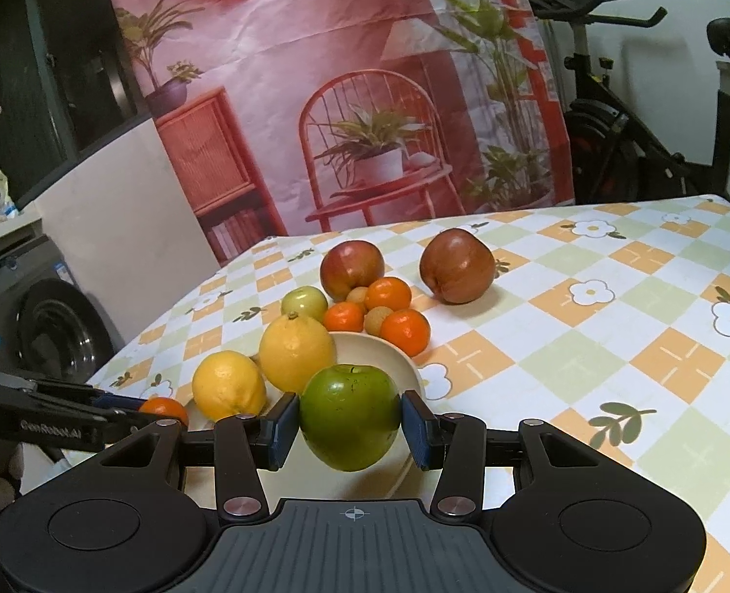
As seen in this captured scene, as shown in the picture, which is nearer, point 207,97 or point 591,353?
point 591,353

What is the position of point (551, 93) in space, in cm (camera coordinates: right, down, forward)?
(72.7, -79.0, 110.7)

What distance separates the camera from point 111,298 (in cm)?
130.2

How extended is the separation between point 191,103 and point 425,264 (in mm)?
929

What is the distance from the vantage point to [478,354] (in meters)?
0.274

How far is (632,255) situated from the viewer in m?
0.310

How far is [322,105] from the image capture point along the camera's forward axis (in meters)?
0.960

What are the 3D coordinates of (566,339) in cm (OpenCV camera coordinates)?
(15.7, 3.2, 25.1)

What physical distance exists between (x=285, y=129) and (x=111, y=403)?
0.946m

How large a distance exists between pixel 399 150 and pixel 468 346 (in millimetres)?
934

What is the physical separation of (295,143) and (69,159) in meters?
1.122

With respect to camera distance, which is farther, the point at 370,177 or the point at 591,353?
the point at 370,177

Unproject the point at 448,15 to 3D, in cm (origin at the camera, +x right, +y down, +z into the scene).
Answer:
(28.8, -94.1, 91.9)

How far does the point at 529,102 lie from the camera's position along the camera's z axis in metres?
1.107

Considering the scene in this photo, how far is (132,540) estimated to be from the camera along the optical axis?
0.126 ft

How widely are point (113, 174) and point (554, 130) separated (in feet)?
5.770

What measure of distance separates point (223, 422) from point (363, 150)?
107.3 centimetres

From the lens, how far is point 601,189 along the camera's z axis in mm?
1201

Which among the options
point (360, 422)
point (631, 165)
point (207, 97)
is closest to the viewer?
point (360, 422)

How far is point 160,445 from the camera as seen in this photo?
0.230 feet

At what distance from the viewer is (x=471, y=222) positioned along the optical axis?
0.532 meters

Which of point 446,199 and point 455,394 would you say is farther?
point 446,199

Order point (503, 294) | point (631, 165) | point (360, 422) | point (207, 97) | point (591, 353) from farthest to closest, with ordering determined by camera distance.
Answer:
point (631, 165) > point (207, 97) > point (503, 294) > point (591, 353) > point (360, 422)
